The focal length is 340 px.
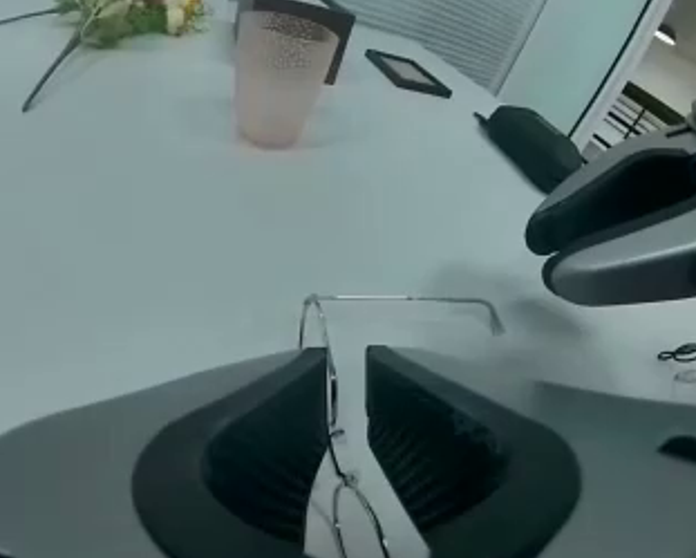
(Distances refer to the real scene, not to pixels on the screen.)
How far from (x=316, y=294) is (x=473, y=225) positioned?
6.50 inches

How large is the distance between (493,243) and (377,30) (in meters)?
0.821

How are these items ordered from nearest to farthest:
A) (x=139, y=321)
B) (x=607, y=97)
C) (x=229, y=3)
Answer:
(x=139, y=321) → (x=229, y=3) → (x=607, y=97)

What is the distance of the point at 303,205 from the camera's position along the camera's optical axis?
23.0cm

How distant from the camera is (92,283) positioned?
0.476ft

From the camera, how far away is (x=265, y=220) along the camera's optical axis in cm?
20.9

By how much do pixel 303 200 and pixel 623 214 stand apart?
201 millimetres

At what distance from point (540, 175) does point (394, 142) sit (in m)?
0.193

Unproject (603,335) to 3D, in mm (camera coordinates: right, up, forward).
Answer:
(202, -55, 242)

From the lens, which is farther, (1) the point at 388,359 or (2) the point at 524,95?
(2) the point at 524,95

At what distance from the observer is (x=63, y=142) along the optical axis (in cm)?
18.5

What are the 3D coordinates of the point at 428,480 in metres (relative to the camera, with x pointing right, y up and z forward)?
(0.019, -0.051, 0.082)

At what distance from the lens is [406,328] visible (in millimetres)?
194

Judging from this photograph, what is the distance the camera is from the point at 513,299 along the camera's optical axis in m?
0.237

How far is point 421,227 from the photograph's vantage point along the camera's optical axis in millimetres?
256

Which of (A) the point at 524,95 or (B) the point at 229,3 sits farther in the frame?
(A) the point at 524,95

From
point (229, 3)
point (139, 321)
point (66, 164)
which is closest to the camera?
point (139, 321)

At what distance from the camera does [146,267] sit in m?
0.161

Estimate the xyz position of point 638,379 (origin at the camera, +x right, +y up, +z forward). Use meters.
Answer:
(0.222, -0.091, 0.222)

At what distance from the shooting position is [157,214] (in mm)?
183

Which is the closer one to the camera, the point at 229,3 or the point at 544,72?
the point at 229,3

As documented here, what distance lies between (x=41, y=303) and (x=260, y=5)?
349 mm

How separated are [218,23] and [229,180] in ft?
1.425
